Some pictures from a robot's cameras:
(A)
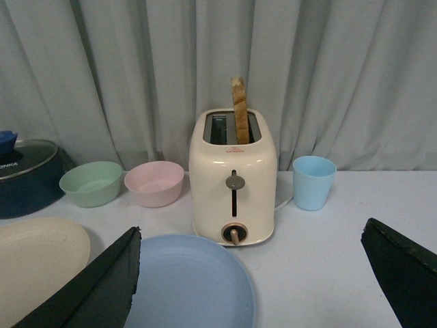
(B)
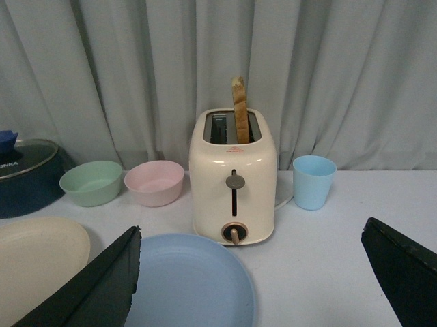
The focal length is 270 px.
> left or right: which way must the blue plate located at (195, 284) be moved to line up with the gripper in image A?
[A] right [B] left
[A]
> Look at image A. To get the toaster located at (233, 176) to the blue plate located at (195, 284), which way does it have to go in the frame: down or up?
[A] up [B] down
[B]
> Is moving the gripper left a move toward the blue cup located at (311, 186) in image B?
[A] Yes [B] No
[B]
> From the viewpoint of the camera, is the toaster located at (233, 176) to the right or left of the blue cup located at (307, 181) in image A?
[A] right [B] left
[B]
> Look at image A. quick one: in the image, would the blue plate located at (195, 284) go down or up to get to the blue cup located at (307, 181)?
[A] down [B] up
[B]
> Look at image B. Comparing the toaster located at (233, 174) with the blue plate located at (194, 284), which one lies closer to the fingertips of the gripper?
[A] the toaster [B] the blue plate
[A]
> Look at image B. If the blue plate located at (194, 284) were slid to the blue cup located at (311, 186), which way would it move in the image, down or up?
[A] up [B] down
[A]
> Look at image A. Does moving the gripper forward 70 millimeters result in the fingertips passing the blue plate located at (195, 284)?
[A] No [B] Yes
[A]
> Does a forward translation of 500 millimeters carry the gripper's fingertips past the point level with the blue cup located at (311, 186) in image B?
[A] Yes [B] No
[A]
